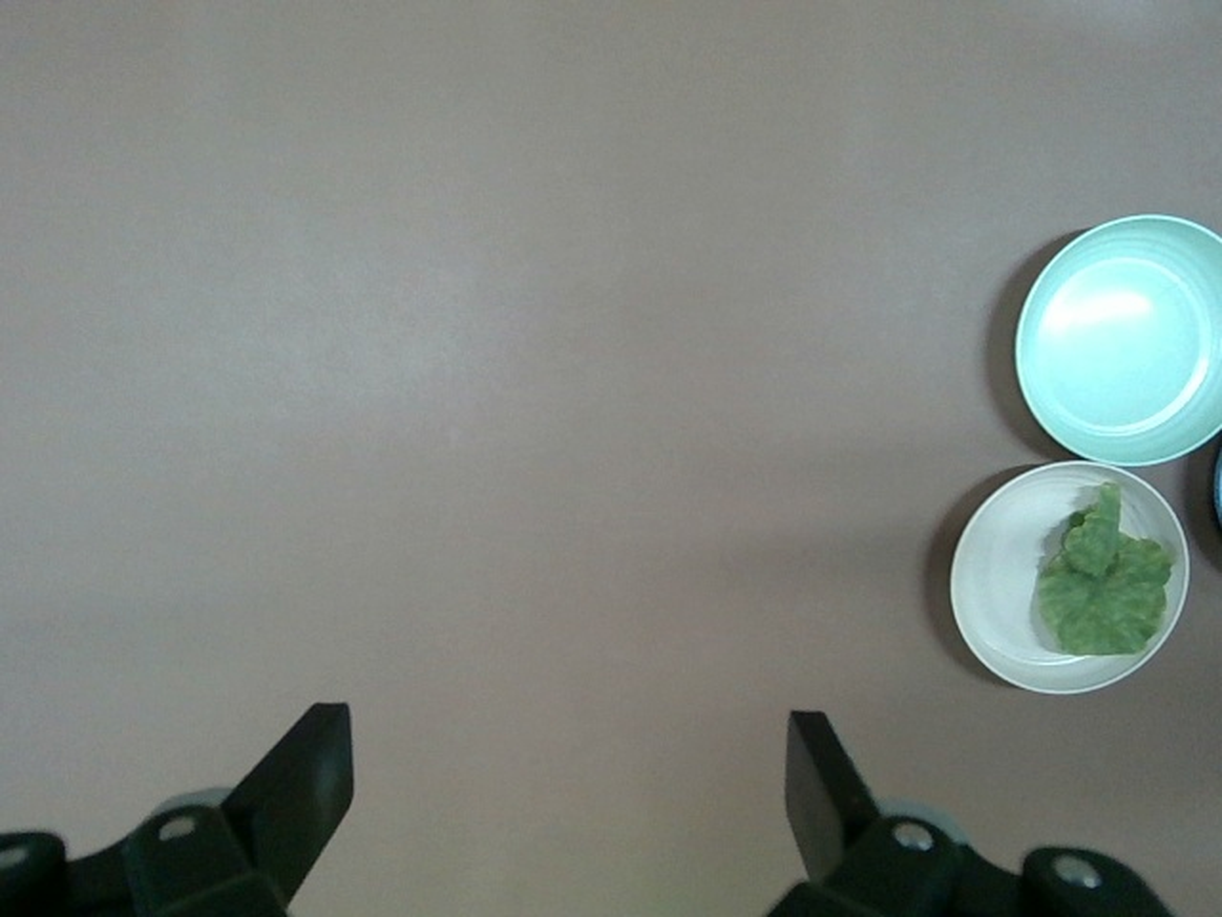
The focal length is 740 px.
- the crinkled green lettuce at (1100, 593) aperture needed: 11.1 cm
